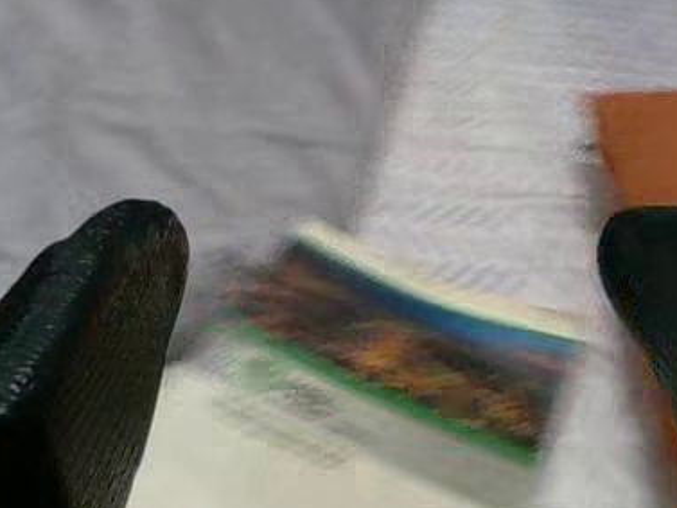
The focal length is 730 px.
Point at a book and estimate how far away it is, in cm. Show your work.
Location: (437, 377)
Endpoints: (229, 308), (550, 427)
Span in the image = √((550 − 229)² + (427 − 308)²) = 342 px
Real span ≈ 19.8 cm
Depth = focal length × real span ÷ span in the image = 730 × 19.8 ÷ 342 = 42.3 cm
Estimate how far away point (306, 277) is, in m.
0.480
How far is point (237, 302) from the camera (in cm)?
44.5
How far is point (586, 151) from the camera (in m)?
0.631
